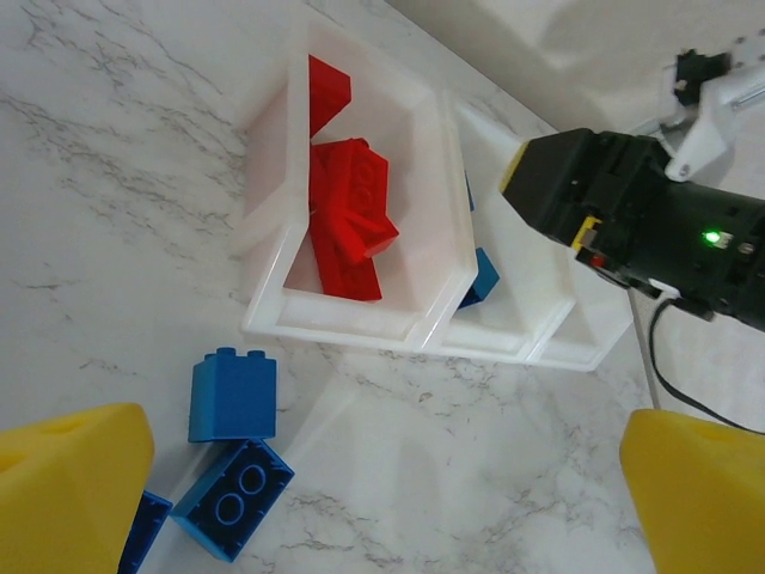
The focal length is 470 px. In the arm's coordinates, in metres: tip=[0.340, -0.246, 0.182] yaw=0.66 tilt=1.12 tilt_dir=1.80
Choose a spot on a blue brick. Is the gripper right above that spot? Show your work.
Blue brick: at (224, 507)
Going straight down, the gripper lands at: (140, 465)
Gap right in the image ≈ 0.034 m
Gap up in the image ≈ -0.016 m
Image right, in the arm's axes = (cos(yaw), sin(yaw)) = (cos(0.66), sin(0.66)) = (0.790, 0.613)
Image up, in the arm's axes = (-sin(yaw), cos(yaw)) = (-0.613, 0.790)
Move = gap right × image right + gap up × image up = 0.034 × (0.790, 0.613) + (-0.016) × (-0.613, 0.790) = (0.037, 0.008) m
New position = tip + move = (0.340, -0.246) + (0.037, 0.008) = (0.377, -0.238) m
Length of the move = √(0.037² + 0.008²) = 0.038 m
Lined up (within 0.02 m)? 0.038 ≥ 0.02, so no
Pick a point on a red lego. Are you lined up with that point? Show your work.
Red lego: at (328, 83)
Going straight down, the gripper lands at: (140, 465)
Gap right in the image ≈ 0.037 m
Gap up in the image ≈ 0.211 m
Image right, in the arm's axes = (cos(yaw), sin(yaw)) = (cos(0.66), sin(0.66)) = (0.790, 0.613)
Image up, in the arm's axes = (-sin(yaw), cos(yaw)) = (-0.613, 0.790)
Move = gap right × image right + gap up × image up = 0.037 × (0.790, 0.613) + 0.211 × (-0.613, 0.790) = (-0.100, 0.189) m
New position = tip + move = (0.340, -0.246) + (-0.100, 0.189) = (0.240, -0.057) m
Length of the move = √((-0.100)² + 0.189²) = 0.214 m
Lined up (within 0.02 m)? 0.214 ≥ 0.02, so no
